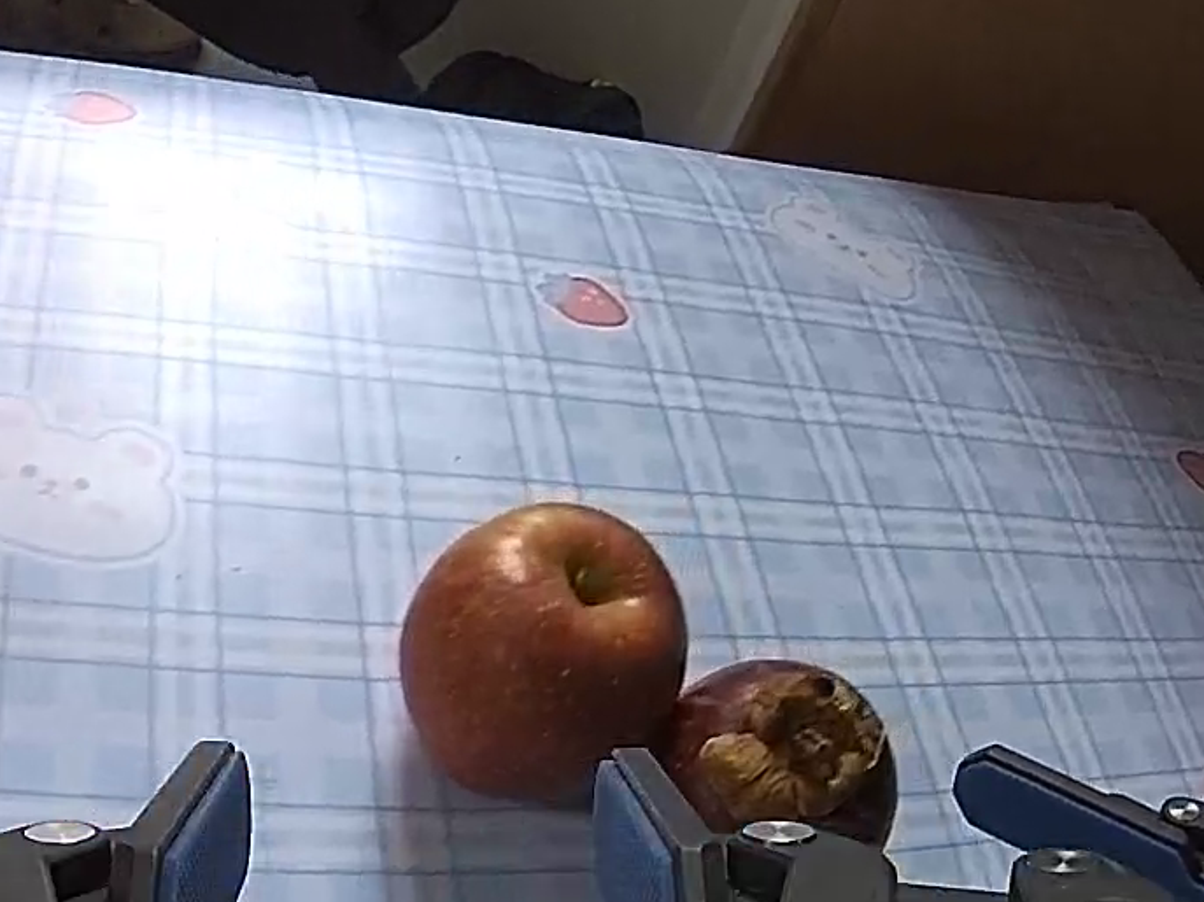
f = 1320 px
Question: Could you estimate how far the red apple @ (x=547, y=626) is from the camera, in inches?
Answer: 10.3

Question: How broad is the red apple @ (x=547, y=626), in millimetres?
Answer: 60

